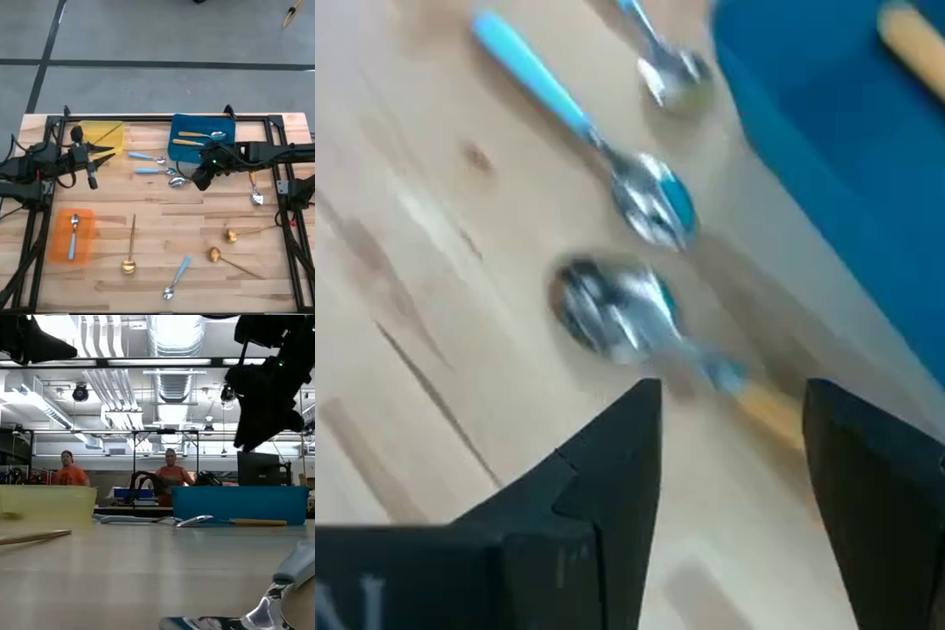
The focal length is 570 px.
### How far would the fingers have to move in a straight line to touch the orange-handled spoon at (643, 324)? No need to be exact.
126mm

